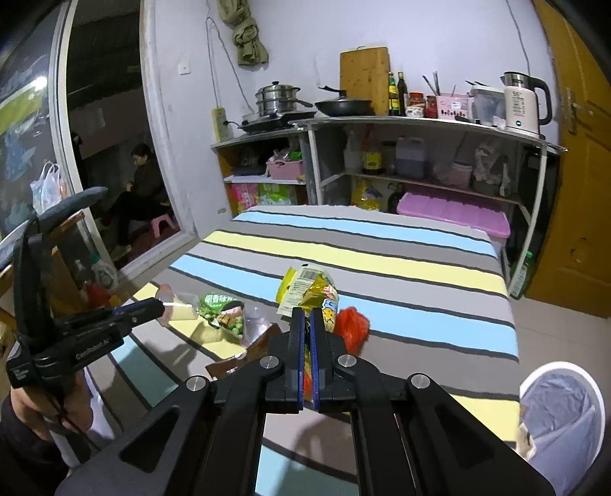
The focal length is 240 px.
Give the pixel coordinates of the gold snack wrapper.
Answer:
[322, 296]

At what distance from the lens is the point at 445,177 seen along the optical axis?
3.102ft

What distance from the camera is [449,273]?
295mm

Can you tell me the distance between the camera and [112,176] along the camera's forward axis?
183.9 cm

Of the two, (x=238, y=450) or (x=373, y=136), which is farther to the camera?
(x=373, y=136)

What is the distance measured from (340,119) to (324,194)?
1.383 feet

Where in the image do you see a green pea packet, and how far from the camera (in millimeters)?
(226,313), 243 millimeters

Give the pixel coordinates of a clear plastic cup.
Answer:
[254, 324]

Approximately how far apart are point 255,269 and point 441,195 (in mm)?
1055

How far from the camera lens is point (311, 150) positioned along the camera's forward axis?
39.52 inches

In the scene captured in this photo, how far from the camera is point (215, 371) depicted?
8.13 inches

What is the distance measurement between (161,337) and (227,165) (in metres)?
1.40

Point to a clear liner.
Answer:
(564, 413)

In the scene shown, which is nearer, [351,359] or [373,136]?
[351,359]

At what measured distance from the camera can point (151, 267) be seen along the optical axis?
3.996 ft

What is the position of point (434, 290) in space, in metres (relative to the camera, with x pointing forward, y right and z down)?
(0.276, 0.173, 0.045)

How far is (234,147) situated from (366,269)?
4.595ft

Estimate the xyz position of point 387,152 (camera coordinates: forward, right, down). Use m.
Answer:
(1.106, 0.445, -0.550)

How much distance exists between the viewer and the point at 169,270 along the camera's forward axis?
0.41m

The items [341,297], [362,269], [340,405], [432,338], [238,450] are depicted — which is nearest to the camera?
[238,450]

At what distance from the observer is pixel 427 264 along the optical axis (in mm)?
321
